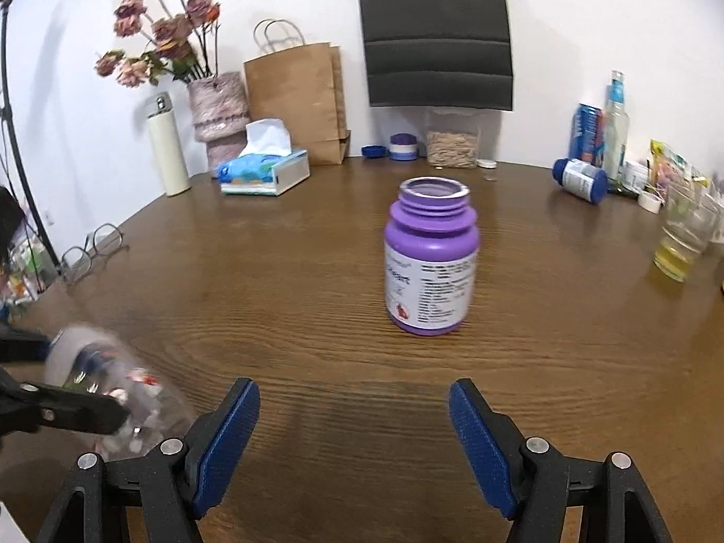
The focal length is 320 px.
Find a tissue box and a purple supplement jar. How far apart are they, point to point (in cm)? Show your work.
Tissue box: at (277, 177), depth ≈ 46.9 cm
Purple supplement jar: at (432, 238), depth ≈ 18.4 cm
Difference in the image plane ≈ 22.8 cm
Depth difference = 46.9 - 18.4 = 28.5 cm
Distance = √(difference in the image plane² + depth difference²) = √(22.8² + 28.5²) = 36.5 cm
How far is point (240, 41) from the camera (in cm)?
52.2
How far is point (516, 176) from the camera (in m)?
0.510
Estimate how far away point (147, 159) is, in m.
0.759
